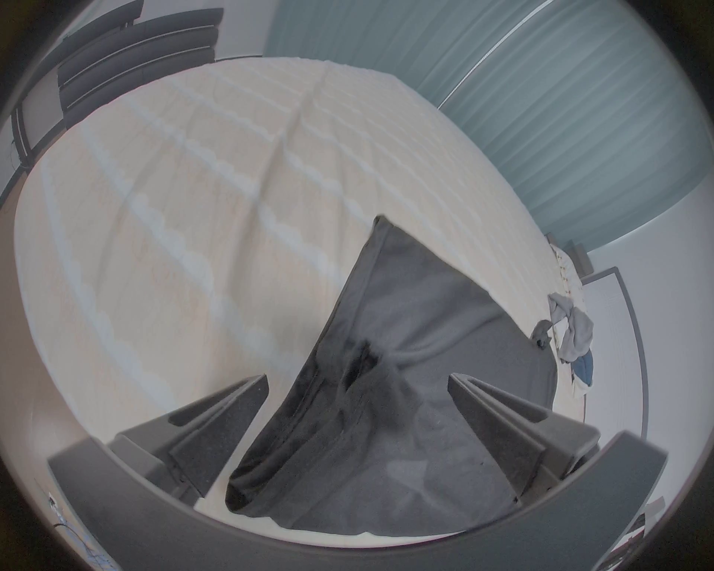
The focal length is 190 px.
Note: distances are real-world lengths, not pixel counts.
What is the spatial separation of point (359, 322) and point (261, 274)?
0.080m

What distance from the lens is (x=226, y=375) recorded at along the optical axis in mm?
98

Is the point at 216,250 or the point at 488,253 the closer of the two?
the point at 216,250

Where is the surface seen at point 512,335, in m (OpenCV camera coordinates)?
(0.260, 0.082, 0.260)

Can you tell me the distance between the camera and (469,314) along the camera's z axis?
213 mm

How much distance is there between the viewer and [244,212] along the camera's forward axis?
136 mm

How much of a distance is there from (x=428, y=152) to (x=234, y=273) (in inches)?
17.63

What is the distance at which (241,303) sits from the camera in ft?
0.382

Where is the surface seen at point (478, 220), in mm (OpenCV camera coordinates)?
(250, -133, 343)

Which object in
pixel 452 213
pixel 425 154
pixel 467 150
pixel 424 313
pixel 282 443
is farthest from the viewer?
pixel 467 150

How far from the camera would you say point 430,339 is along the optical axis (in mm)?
172

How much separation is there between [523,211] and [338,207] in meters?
1.139

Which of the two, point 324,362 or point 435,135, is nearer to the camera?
point 324,362

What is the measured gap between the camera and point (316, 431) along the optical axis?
0.343 feet

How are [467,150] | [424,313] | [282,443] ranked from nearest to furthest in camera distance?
[282,443]
[424,313]
[467,150]

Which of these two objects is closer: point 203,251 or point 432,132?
point 203,251

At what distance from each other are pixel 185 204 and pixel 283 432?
180 millimetres

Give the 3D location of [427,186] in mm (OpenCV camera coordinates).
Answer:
(118, -164, 286)

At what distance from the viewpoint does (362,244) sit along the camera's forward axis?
18.0 centimetres

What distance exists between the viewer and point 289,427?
99mm

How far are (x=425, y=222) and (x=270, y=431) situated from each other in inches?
10.61

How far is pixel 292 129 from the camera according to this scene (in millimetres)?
193

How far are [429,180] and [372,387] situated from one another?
0.325 m
